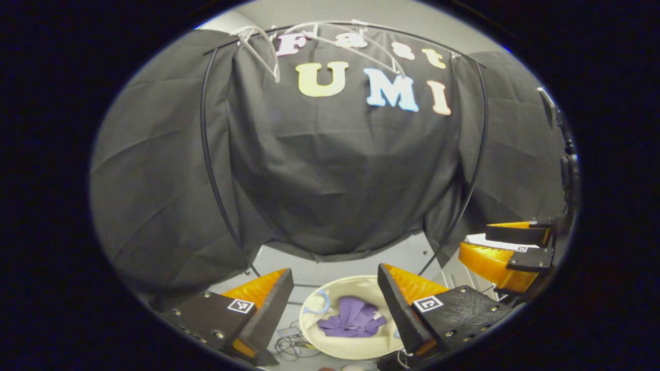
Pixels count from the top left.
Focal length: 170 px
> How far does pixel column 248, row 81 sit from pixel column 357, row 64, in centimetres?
69.0 centimetres
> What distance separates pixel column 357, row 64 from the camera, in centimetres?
70.3 centimetres
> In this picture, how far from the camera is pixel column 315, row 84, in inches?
31.0 inches
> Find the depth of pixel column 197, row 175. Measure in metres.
0.773 metres
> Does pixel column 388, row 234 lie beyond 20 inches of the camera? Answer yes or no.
yes
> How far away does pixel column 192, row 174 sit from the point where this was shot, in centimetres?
73.3 centimetres
